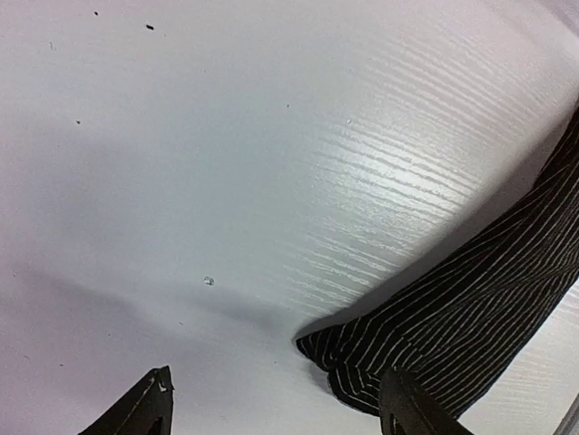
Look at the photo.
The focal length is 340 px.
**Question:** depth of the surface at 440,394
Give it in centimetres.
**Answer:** That's 16.2 cm.

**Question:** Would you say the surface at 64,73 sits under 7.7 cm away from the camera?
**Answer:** No.

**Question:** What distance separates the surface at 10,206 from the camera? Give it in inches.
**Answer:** Around 5.2 in.

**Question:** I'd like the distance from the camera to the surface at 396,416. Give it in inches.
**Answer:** The depth is 3.2 in.

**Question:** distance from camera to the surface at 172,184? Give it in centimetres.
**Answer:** That's 14.1 cm.

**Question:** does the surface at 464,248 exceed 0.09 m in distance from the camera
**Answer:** Yes.

